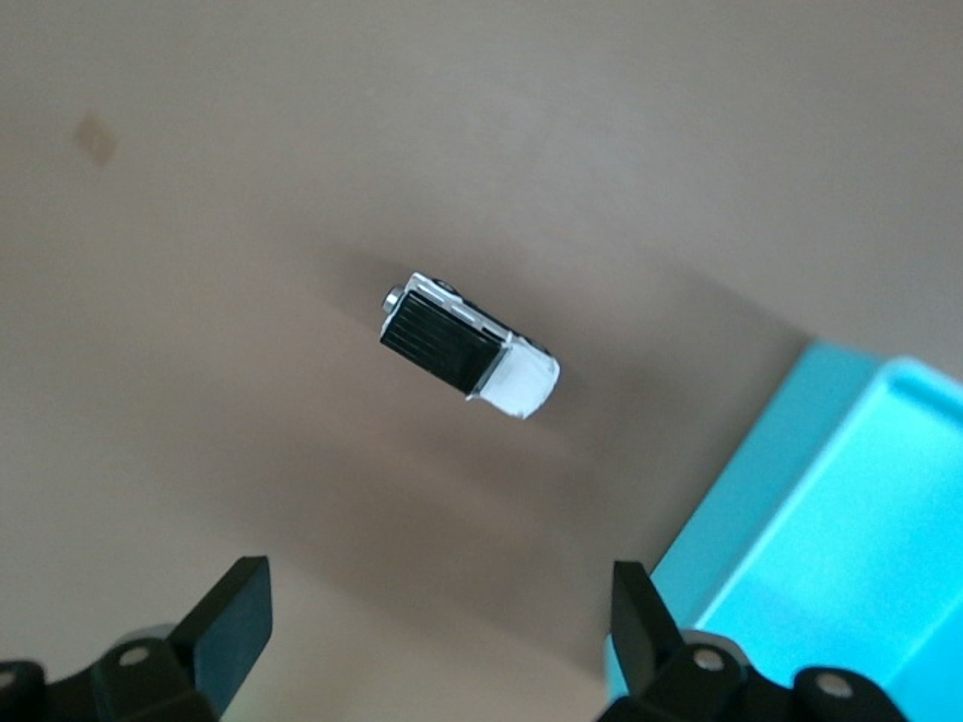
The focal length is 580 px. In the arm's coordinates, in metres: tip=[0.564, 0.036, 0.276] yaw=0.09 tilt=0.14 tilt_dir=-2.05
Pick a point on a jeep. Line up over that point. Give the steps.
Jeep: pixel (467, 346)
Spot straight below the gripper: (491, 374)
Offset right in the picture ≈ -0.015 m
Offset up in the picture ≈ 0.018 m
Picture right, in the arm's axes = (cos(yaw), sin(yaw)) = (cos(0.09), sin(0.09)) = (0.996, 0.090)
Picture up, in the arm's axes = (-sin(yaw), cos(yaw)) = (-0.090, 0.996)
Move = offset right × picture right + offset up × picture up = -0.015 × (0.996, 0.090) + 0.018 × (-0.090, 0.996) = (-0.017, 0.017) m
Target = tip + move = (0.564, 0.036) + (-0.017, 0.017) = (0.547, 0.053) m
Length of the move = √((-0.017)² + 0.017²) = 0.024 m
Already lined up (within 0.02 m)? 0.024 ≥ 0.02, so no
